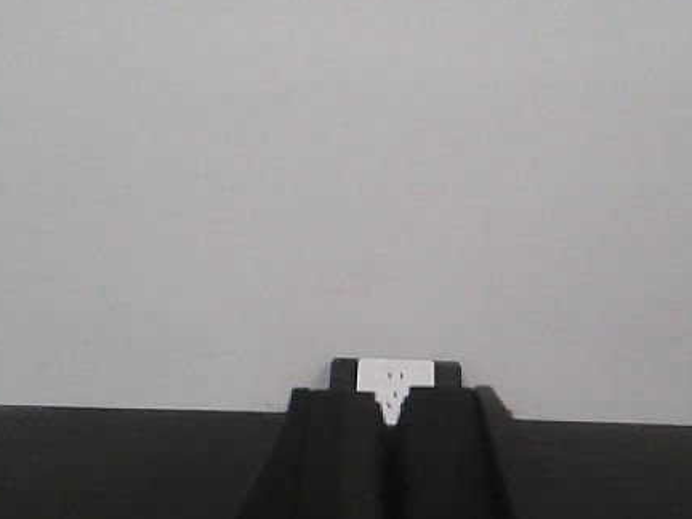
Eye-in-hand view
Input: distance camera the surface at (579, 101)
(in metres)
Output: 0.841 metres.
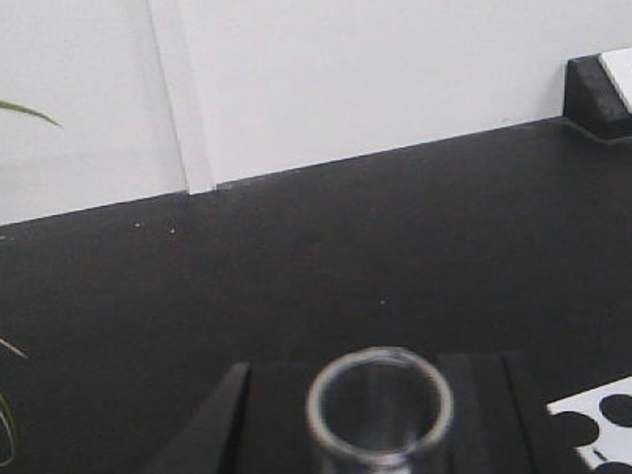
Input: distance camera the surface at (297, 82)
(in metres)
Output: 0.807 metres.
